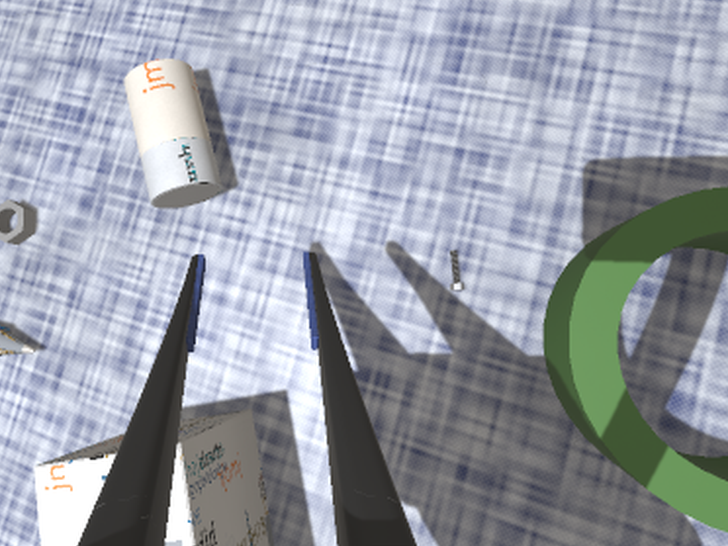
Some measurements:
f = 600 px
Q: Depth estimate for the bolt at (455, 273), please. (Unit: inches) Answer in JSON.
A: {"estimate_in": 10.2}
Q: In this picture, how far from the camera is the point at (466, 120)? (Unit: inches) Answer in JSON.
A: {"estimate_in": 10.5}
Q: Depth reading at the nut at (4, 218)? (Unit: inches) Answer in JSON.
A: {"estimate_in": 11.1}
Q: Give an estimate of the distance between the bolt at (455, 273) and the point at (169, 61). (Unit: inches) Answer in JSON.
A: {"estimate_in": 6.1}
